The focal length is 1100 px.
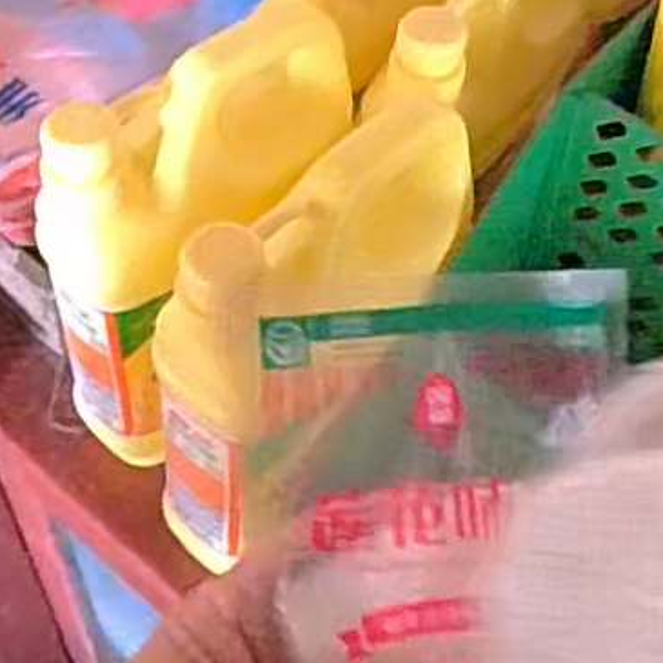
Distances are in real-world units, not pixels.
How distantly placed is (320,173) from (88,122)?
0.290ft

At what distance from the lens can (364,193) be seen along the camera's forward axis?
15.98 inches

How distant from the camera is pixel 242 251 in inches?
14.55

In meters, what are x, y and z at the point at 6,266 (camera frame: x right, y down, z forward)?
(-0.170, -0.035, 0.572)

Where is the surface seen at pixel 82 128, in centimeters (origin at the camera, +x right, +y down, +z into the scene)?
(-9.2, -7.5, 39.7)

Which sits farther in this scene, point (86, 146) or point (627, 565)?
point (86, 146)

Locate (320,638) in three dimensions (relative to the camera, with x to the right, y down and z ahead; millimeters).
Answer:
(-3, 81, 306)

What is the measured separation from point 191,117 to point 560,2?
0.210 meters

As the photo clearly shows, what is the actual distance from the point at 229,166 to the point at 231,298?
0.302ft

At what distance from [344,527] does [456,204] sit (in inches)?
6.92

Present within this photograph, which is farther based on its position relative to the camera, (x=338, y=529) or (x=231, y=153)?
(x=231, y=153)

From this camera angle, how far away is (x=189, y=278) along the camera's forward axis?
14.32 inches

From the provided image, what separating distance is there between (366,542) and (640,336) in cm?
24.3

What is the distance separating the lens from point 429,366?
0.312m

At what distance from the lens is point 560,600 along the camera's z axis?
18.7 cm

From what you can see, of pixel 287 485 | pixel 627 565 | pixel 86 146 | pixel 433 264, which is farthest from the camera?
pixel 433 264

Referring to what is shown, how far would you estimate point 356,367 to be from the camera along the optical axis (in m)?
0.307

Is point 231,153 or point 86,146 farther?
point 231,153

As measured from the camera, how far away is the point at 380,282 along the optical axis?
0.418 meters

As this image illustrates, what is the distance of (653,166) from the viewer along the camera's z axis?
44.0 centimetres

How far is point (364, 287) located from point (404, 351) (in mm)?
104

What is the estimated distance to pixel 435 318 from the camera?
1.025 feet

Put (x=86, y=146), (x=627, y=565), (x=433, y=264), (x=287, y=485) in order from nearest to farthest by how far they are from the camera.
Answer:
(x=627, y=565), (x=287, y=485), (x=86, y=146), (x=433, y=264)
